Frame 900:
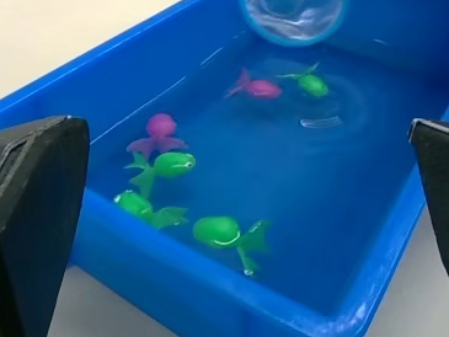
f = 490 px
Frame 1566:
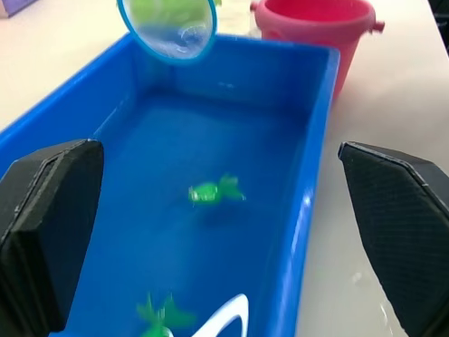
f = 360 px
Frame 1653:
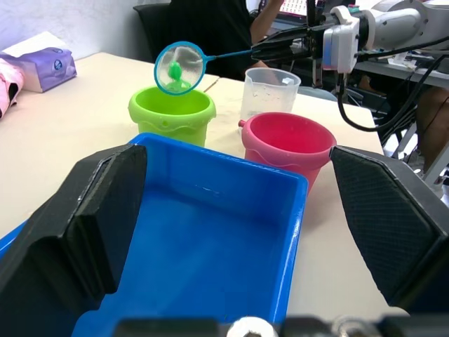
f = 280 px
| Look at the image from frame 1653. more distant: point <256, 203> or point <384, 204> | point <256, 203> |
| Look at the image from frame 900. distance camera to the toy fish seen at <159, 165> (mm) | 277 |
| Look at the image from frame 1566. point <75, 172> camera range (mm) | 72 |
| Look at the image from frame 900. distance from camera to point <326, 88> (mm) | 339 |
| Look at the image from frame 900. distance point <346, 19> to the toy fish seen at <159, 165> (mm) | 180 |
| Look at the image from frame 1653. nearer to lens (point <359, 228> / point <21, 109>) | point <359, 228> |
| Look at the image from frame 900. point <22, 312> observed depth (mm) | 65 |
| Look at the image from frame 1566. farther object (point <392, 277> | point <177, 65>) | point <177, 65> |
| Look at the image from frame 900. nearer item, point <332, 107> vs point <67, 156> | point <67, 156> |
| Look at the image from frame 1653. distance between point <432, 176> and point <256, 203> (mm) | 1253 |
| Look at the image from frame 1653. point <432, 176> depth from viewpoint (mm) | 1187 |
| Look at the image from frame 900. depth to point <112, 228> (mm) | 170 |
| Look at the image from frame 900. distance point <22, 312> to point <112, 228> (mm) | 106 |
